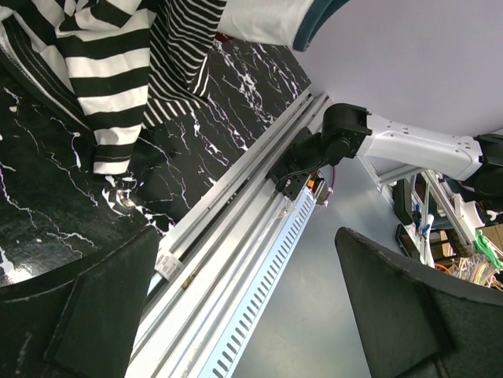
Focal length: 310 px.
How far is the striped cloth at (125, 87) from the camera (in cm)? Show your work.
Physical span ~ 18.4 cm
Endpoints: (26, 87), (207, 87)
Span in the image = 207 - 26 = 181 px
Depth = focal length * physical span / span in the image = 310 * 18.4 / 181 = 31.5 cm
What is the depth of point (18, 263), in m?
0.259
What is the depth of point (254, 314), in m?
0.411
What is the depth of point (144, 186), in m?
0.365
